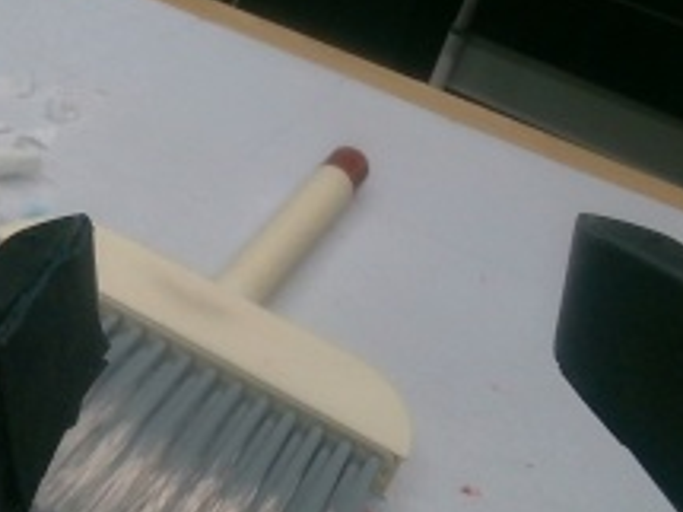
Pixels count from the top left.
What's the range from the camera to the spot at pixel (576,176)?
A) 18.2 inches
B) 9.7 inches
A)
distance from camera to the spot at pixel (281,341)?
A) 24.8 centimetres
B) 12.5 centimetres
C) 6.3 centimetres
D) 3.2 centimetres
A)
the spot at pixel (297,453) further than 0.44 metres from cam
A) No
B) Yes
A)
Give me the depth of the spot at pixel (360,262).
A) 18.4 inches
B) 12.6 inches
B)
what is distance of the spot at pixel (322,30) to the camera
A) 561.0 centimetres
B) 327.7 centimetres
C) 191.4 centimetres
C)
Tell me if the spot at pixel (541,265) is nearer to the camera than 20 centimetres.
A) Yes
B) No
B)
